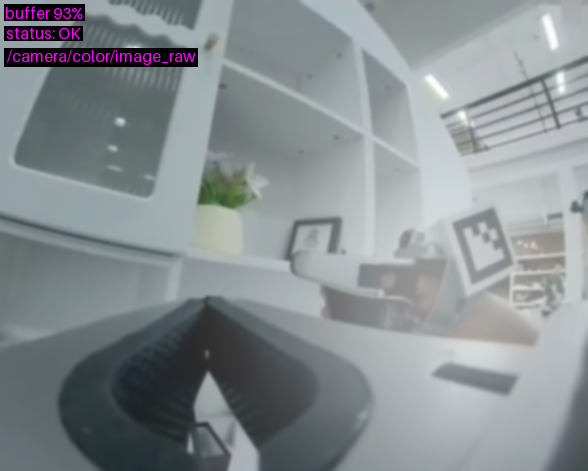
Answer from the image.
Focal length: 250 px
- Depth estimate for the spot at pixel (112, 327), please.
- ~8.0 cm.
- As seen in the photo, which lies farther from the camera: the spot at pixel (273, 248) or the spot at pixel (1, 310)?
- The spot at pixel (273, 248).
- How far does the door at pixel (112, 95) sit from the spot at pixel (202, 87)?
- ~13.4 cm.
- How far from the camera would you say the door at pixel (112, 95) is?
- ~23.3 cm.
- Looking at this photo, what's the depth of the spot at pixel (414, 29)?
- ~405.0 cm.
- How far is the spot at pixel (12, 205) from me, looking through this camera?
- ~16.6 cm.
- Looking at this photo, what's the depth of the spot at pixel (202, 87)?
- ~31.1 cm.
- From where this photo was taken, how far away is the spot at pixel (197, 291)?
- ~58.4 cm.
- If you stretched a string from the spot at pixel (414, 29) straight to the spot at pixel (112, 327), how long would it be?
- ~605.6 cm.
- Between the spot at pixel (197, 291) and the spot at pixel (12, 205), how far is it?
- ~45.1 cm.
